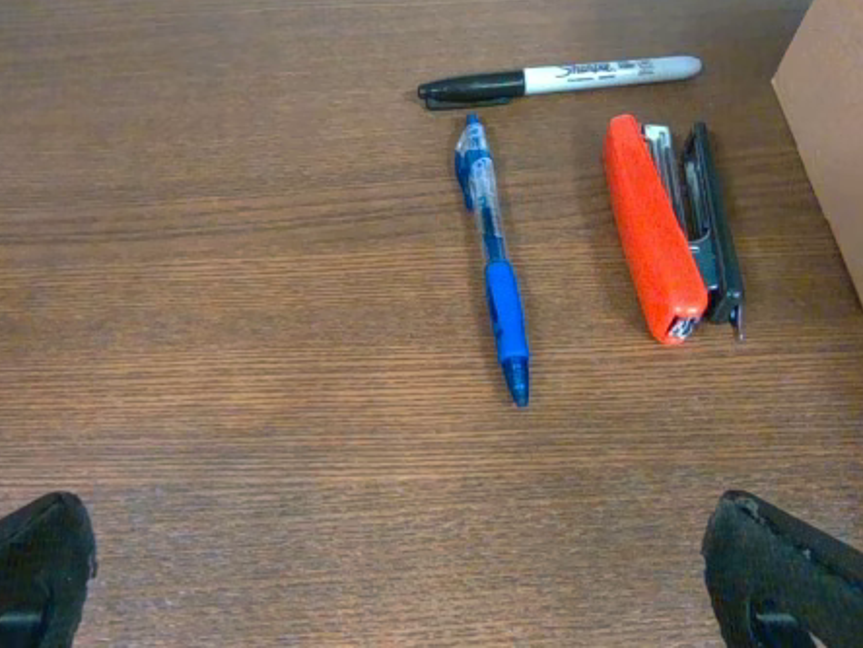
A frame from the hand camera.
Relative to where the jaws point in the wrist view, the blue pen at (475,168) is 0.003 metres up.
The blue pen lies ahead of the gripper tips, along the gripper axis, by 0.198 metres.
The lateral move that lines the hand up with the blue pen is 0.030 metres to the right.
